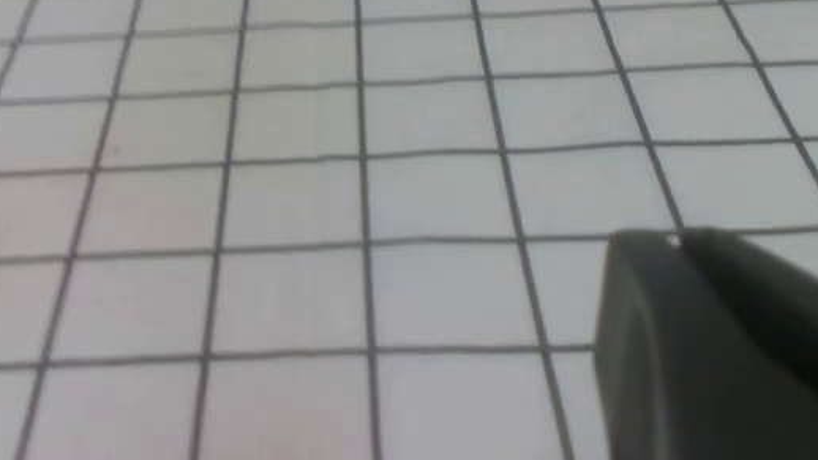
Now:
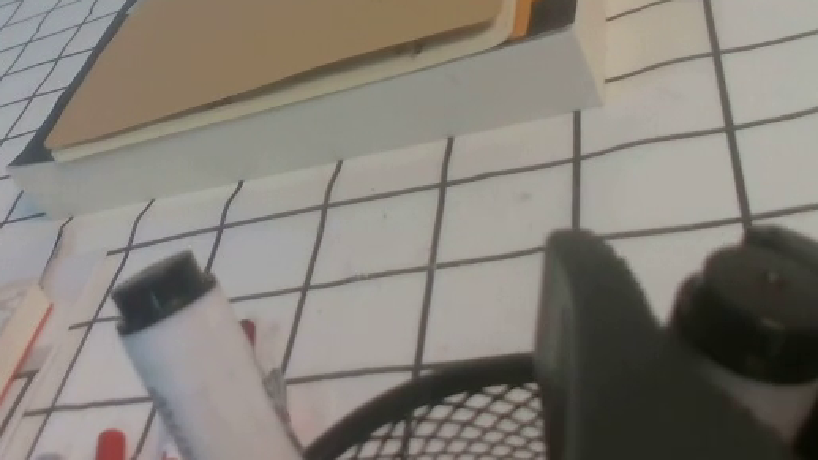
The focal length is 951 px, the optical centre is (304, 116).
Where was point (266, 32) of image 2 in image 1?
out of view
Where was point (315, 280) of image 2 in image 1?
out of view
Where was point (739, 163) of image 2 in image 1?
out of view
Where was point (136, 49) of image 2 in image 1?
out of view
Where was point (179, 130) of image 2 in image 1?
out of view
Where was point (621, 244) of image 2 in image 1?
out of view
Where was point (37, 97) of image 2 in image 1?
out of view
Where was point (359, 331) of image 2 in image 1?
out of view
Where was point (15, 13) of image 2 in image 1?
out of view
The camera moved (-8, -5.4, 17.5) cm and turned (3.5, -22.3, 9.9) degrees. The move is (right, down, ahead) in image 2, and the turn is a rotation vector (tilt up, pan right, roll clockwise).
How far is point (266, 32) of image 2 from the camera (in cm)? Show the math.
Same point in image 1: out of view, so can't triangulate
Depth ≈ 40.9 cm
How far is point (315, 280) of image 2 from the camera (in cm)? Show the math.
Same point in image 1: out of view, so can't triangulate
Depth ≈ 33.7 cm
